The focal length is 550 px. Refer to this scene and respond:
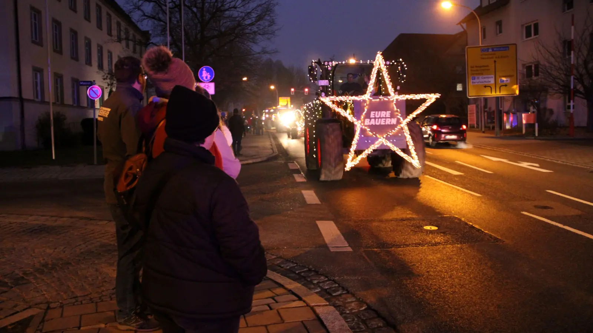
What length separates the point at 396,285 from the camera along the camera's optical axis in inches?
207

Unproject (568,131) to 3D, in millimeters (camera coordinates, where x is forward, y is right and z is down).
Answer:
(32125, 15780, -2054)

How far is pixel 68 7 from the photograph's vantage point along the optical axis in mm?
33031

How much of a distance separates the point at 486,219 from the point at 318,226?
255cm

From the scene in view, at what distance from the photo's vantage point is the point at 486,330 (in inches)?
164

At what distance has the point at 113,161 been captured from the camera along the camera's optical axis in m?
4.02

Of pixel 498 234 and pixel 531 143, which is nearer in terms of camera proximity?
pixel 498 234

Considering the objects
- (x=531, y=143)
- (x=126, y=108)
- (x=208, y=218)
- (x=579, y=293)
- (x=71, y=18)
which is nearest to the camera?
(x=208, y=218)

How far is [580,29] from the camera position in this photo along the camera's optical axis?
3406cm

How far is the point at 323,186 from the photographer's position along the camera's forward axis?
1202 centimetres

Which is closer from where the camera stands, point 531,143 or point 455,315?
point 455,315

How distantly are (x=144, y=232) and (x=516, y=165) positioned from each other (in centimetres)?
1533

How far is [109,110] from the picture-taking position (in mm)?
3914

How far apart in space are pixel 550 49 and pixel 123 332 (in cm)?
3850

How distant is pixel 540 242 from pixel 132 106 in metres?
5.28

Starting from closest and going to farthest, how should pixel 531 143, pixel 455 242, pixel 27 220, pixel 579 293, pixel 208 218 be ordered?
pixel 208 218 < pixel 579 293 < pixel 455 242 < pixel 27 220 < pixel 531 143

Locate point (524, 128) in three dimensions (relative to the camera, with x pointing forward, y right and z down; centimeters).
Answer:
(3103, 1279, -213)

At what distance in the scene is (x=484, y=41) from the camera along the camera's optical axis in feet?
160

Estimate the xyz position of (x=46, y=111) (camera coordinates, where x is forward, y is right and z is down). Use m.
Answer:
(28.22, -12.73, -2.83)

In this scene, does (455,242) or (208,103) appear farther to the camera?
(455,242)

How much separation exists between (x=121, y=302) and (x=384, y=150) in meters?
9.17

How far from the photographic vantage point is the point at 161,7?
33.1 metres

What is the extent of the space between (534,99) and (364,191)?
25.4 meters
